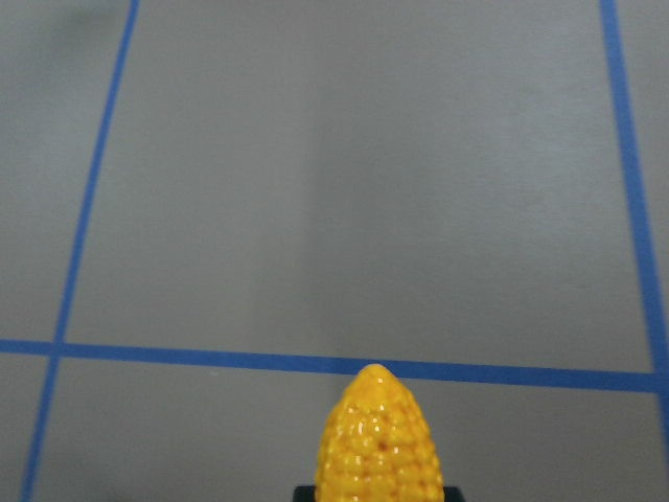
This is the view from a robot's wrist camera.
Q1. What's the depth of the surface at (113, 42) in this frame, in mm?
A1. 434

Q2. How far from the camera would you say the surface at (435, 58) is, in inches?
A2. 13.5

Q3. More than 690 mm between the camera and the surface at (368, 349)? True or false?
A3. false

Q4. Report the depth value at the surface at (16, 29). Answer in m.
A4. 0.477

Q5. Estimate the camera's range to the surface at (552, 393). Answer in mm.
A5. 258

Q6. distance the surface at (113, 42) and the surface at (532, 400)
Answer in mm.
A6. 443

